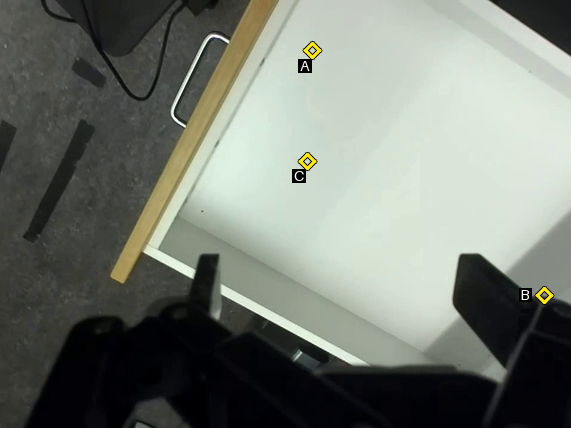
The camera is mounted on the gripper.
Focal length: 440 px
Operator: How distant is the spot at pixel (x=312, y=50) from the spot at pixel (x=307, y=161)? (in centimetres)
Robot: 13.2 cm
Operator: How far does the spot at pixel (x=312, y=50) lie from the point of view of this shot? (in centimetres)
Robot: 50.4 cm
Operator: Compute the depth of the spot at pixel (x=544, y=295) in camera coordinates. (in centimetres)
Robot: 53.4 cm
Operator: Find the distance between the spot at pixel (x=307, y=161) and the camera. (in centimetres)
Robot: 56.0 cm
